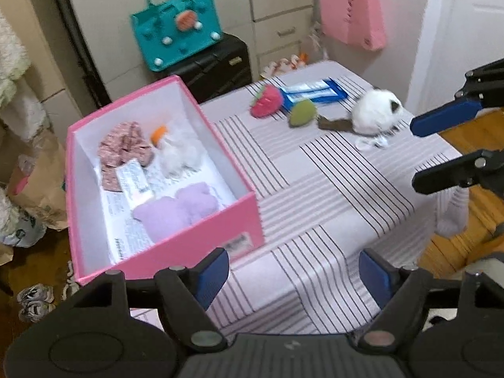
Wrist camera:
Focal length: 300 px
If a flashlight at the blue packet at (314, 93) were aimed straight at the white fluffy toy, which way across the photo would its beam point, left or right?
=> left
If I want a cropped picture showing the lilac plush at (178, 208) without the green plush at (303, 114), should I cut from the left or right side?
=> right
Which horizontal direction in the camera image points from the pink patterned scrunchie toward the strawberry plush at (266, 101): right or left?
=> right
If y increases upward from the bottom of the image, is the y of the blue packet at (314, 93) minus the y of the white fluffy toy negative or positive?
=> positive
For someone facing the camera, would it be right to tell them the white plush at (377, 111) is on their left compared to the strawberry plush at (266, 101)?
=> yes
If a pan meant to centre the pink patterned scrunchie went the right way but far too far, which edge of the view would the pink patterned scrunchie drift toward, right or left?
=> right
